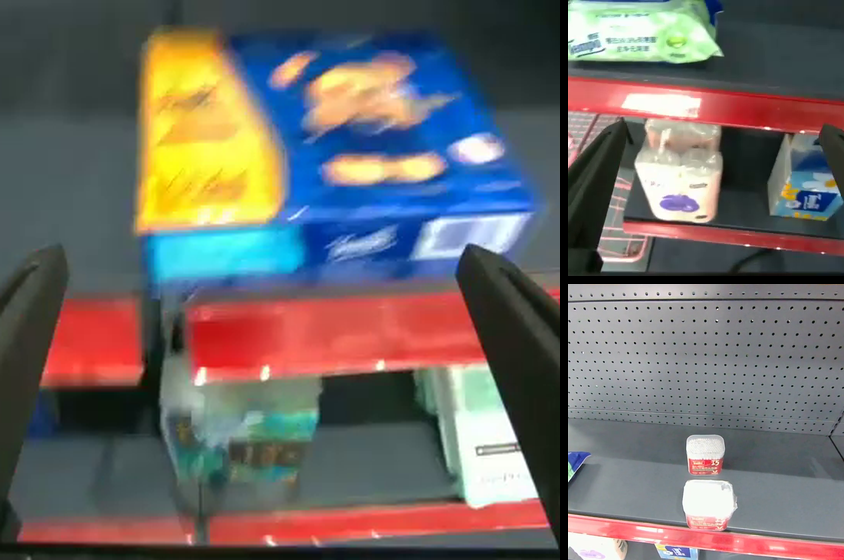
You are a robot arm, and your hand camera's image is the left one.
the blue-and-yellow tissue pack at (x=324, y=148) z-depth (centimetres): 21.3
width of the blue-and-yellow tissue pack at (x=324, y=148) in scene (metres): 0.154
